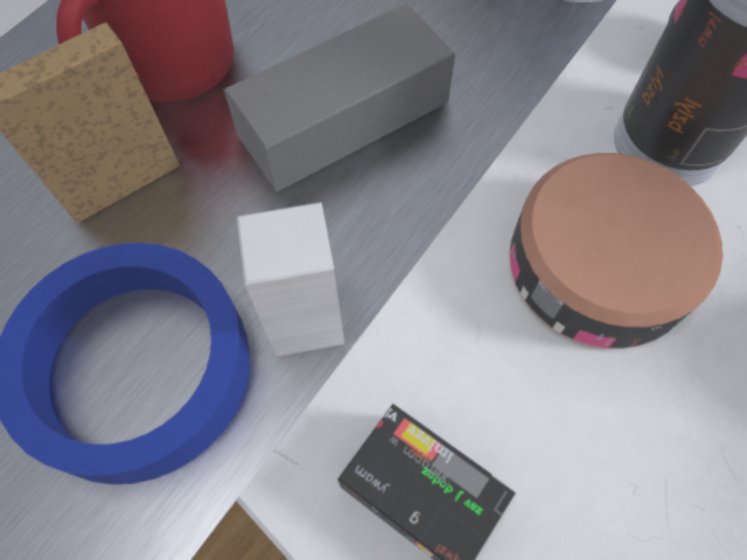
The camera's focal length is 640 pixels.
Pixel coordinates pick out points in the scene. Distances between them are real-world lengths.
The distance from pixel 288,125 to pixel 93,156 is 88 millimetres.
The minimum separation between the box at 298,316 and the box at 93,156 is 91 millimetres.
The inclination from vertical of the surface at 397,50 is 90°.
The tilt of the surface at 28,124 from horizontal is 90°.
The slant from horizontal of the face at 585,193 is 0°.
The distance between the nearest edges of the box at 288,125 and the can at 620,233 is 76 millimetres.
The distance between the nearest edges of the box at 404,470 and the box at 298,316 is 38 millimetres.
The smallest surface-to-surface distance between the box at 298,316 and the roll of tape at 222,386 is 12 millimetres.
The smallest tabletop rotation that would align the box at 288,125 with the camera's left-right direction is 33°.
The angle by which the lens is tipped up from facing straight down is 25°.
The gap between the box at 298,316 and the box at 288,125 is 58 millimetres.
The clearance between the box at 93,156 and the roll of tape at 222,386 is 34 millimetres.
